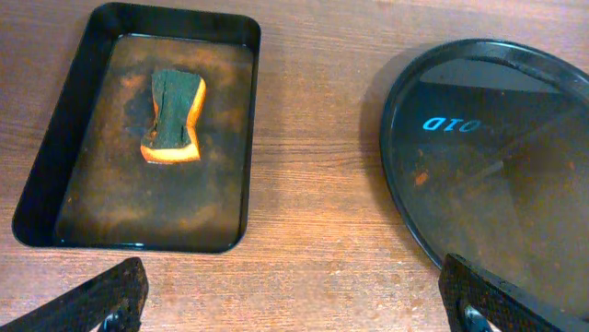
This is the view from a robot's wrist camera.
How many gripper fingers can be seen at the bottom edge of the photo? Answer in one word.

Two

What's the straight distance from point (307, 212) over to the green-and-orange sponge at (175, 115)?

Around 7 in.

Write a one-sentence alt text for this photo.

A wooden surface seen from above, with a green and orange sponge in a black-rimmed tray on the left and a large round dark object on the right.

Depth estimate for point (531, 275), please.

Around 12 in.

What's the camera's distance to the green-and-orange sponge at (175, 115)?

Around 12 in.

Say which is nearer to the lens: point (192, 299) or point (490, 317).

Point (490, 317).

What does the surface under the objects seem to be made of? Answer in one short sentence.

It seems to be made of wood, with a visible grain.

